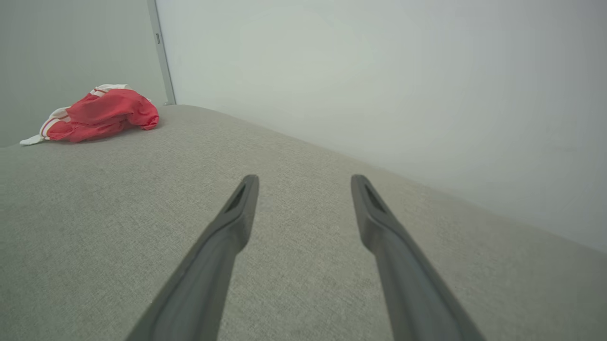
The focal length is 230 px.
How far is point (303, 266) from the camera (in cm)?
22.1
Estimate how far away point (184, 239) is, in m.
0.24
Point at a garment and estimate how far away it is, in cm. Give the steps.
Location: (112, 109)
Edge pixels: (83, 98), (91, 139)
Size in pixels = √((91 − 83)² + (139 − 98)²) = 42 px
Actual size ≈ 7.2 cm
Depth = focal length × actual size ÷ size in pixels = 230 × 7.2 ÷ 42 = 39.4 cm
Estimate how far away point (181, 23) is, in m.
0.83
